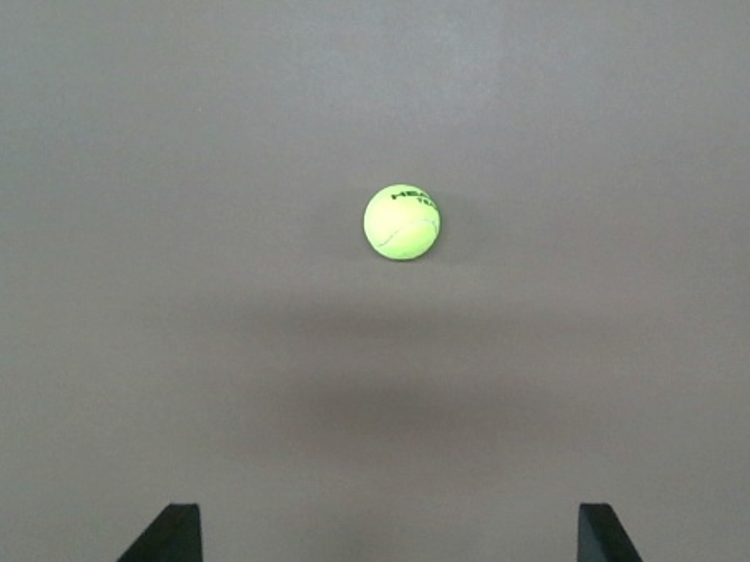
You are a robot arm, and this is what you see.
- Determine the physical width of the tennis ball located at x=403, y=221.
1) 0.067 m
2) 0.032 m
3) 0.015 m
4) 0.007 m
- 1
- The tennis ball located at x=403, y=221 is how far from the camera?
1) 0.263 m
2) 0.376 m
3) 0.537 m
- 3
